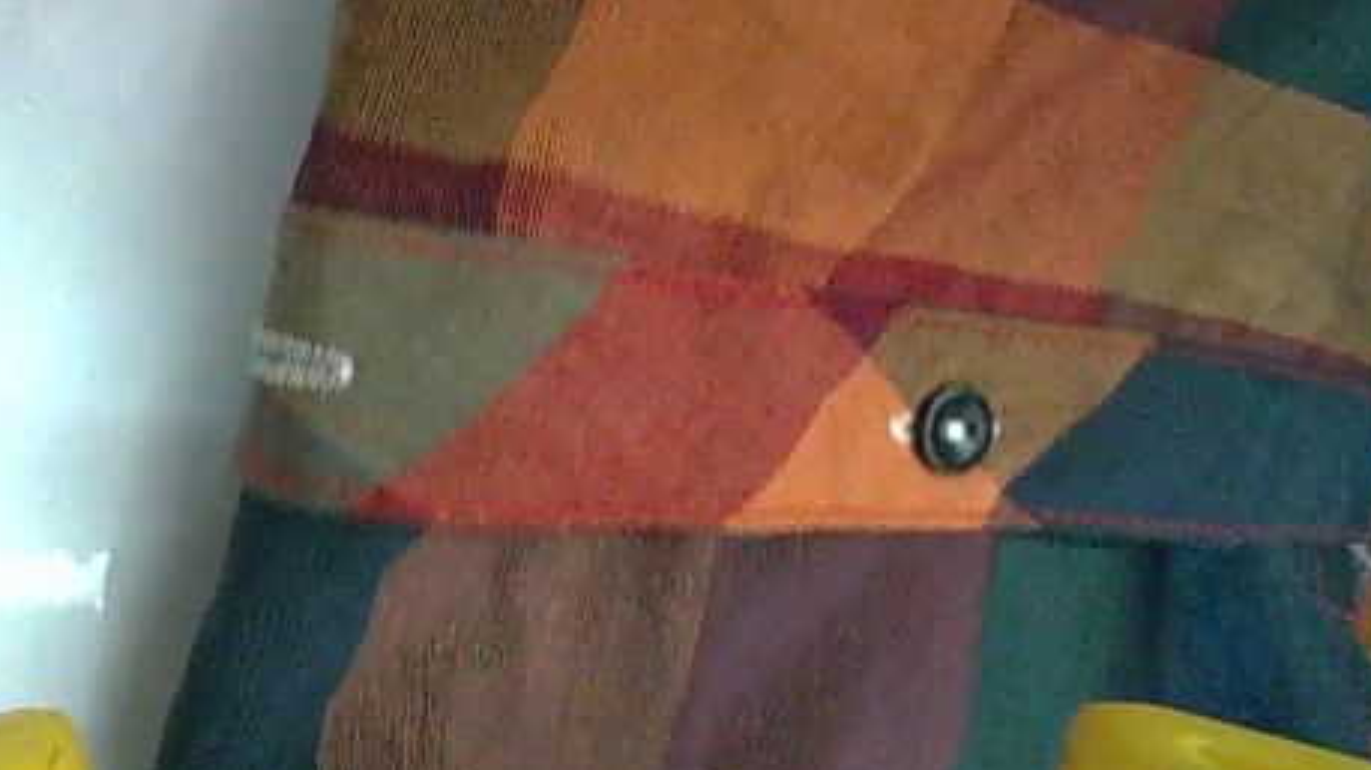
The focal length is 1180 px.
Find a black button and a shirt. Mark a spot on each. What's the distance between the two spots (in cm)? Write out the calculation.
Black button: pixel (953, 420), depth ≈ 15.6 cm
Shirt: pixel (887, 280), depth ≈ 14.8 cm
Difference in the image plane ≈ 2.2 cm
Depth difference = 15.6 - 14.8 = 0.8 cm
Total distance = √(difference in the image plane² + depth difference²) = √(2.2² + 0.8²) = 2.3 cm
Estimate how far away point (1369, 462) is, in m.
0.207
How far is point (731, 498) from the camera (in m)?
0.139
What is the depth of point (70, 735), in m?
0.092
